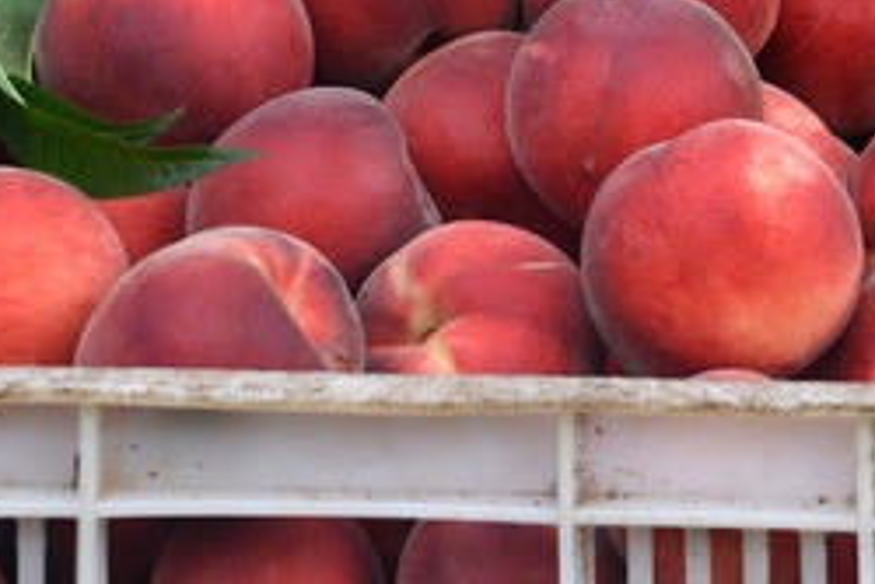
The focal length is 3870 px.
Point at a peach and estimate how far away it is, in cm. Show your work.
Position in the image: (229, 309)
Opposite edges: (89, 319), (351, 302)
Apparent size = √((351 − 89)² + (319 − 302)²) = 263 px
True size ≈ 6.5 cm
Depth = focal length × true size ÷ apparent size = 3870 × 6.5 ÷ 263 = 95.6 cm
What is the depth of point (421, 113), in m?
1.088
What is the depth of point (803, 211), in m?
0.981
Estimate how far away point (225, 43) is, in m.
1.069
